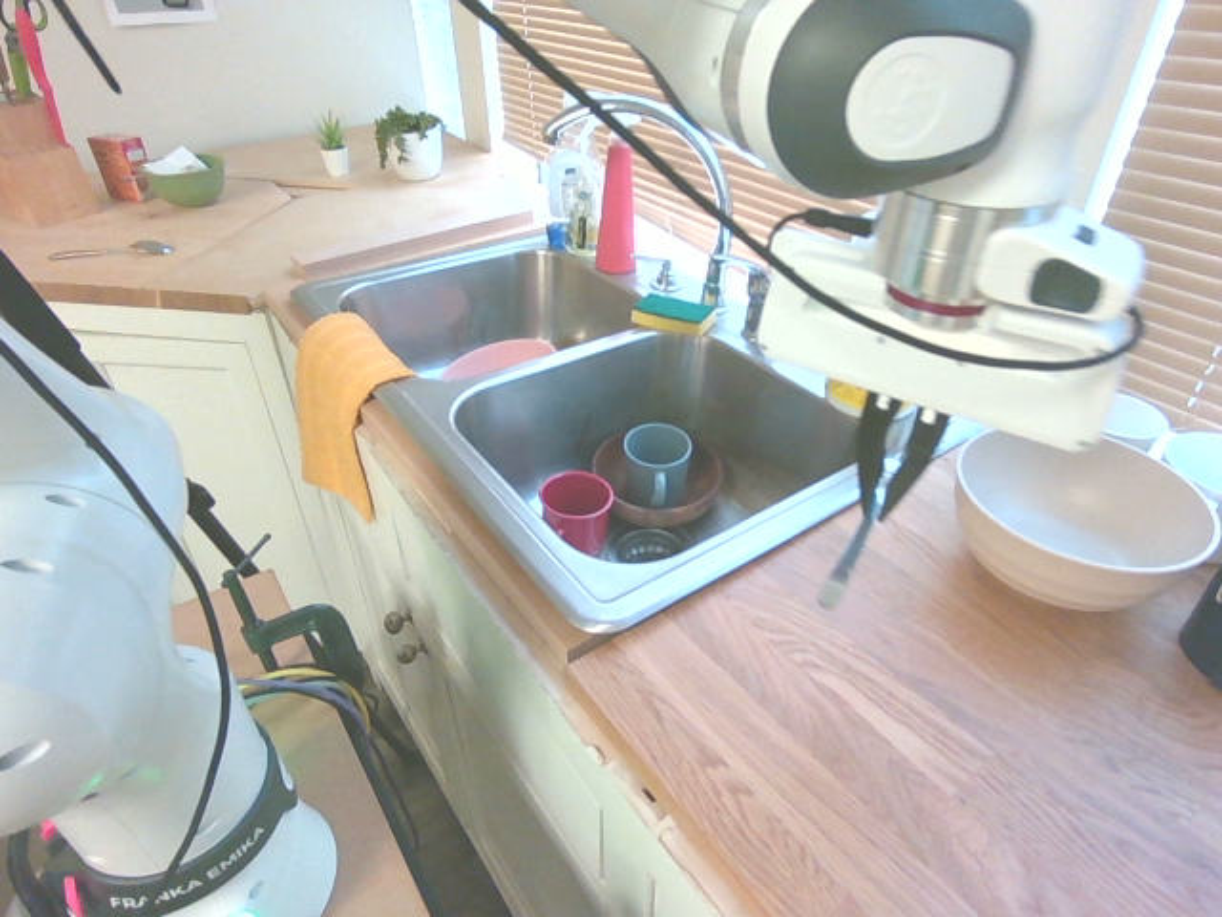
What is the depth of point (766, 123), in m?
0.315
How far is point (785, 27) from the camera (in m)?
0.298
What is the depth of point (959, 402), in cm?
43.0
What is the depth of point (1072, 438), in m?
0.402
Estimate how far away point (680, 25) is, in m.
0.373
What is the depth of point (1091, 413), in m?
0.388
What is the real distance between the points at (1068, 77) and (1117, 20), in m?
0.029
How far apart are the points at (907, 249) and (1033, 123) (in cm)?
7.5
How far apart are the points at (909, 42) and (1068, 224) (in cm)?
15.8
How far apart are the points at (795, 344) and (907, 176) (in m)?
0.168
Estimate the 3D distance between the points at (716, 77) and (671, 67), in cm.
4.8
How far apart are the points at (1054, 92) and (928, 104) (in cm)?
7.2
